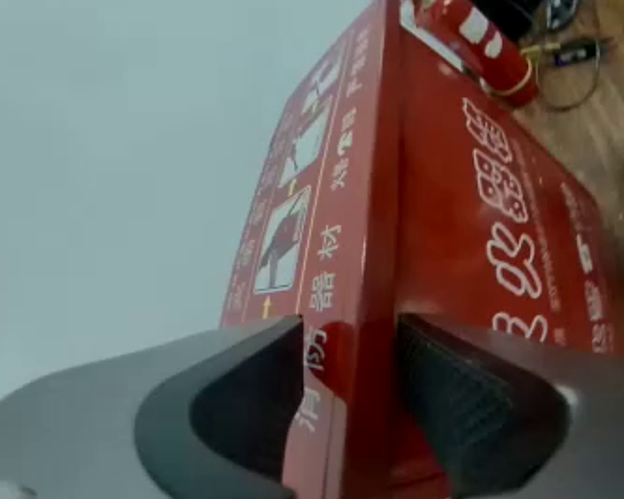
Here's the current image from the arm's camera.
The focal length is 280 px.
Q: What is the depth value of pixel (289,59)? A rough figure will do. Answer in a sentence.
A: Pixel (289,59) sits about 43cm away.
Q: What's the depth to pixel (259,44)? A rough figure will do. Tell me briefly.
A: 41cm.
Q: how far apart pixel (229,190) and pixel (538,122)
A rough figure will do. Tell me briefly.
A: Just about 82cm.
Q: Find the depth of pixel (538,122). A rough figure will do. Answer in a sentence.
A: It's about 58cm away.
Q: So how far is pixel (150,250) from pixel (289,59)? A rough figure will do. Answer in a sentence.
A: It's about 38cm.
Q: hey which is further back, pixel (240,149) or pixel (150,250)
Answer in a sentence.
A: I think pixel (240,149).
Q: What distance is pixel (229,190) from the camera at? A rough figure will do. Tell me briefly.
A: Around 37cm.
